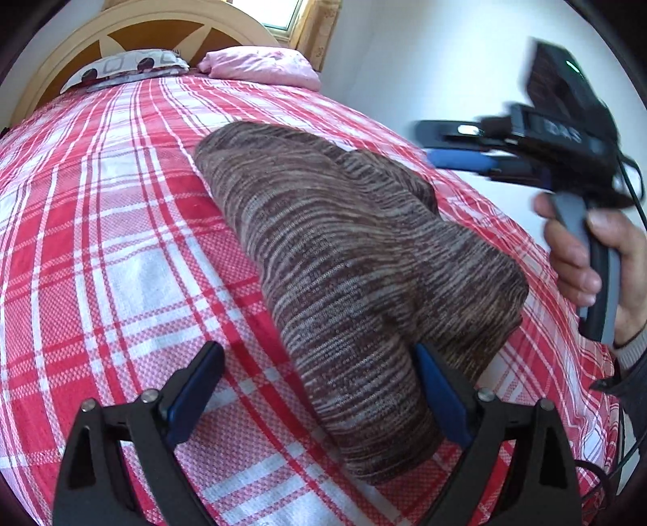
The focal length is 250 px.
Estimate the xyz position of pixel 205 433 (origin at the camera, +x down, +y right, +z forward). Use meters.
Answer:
(0.067, -0.047, 0.081)

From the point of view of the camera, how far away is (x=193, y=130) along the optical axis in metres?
0.287

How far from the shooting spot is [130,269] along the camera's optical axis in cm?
12.0

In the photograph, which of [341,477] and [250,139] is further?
[250,139]

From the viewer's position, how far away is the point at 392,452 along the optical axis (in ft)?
0.260

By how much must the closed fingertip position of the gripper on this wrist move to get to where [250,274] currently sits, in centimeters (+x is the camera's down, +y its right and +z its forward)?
(-3.5, -4.0, 1.6)

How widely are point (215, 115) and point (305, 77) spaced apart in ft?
2.945

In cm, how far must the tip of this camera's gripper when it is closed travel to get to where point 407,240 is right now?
8.7

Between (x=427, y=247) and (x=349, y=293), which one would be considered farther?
(x=427, y=247)

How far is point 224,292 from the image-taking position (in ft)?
0.436

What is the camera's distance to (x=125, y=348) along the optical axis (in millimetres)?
92

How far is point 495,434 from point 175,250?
18.0 cm

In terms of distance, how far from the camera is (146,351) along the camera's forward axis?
9.5 cm

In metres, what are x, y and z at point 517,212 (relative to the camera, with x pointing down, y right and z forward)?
(-0.349, 1.131, 1.009)

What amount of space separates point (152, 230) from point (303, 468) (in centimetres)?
17.1

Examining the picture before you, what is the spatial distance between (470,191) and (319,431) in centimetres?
63.0

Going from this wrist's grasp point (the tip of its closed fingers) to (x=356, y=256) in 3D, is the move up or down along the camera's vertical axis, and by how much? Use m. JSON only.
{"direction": "up", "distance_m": 0.043}

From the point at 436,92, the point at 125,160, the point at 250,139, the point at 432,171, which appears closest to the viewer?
the point at 250,139

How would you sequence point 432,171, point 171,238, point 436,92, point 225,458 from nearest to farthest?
point 225,458, point 171,238, point 432,171, point 436,92

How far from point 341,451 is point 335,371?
40 mm

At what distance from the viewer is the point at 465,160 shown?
0.445ft

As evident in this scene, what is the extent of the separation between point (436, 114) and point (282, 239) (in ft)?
5.699

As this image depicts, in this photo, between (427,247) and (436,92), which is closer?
(427,247)

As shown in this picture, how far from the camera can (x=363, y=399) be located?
85mm

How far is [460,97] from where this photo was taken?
1048mm

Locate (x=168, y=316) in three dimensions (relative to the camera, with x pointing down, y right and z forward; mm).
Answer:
(22, -77, 112)

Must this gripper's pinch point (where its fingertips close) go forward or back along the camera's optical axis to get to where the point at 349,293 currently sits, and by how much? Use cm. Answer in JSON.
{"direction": "back", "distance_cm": 3.2}
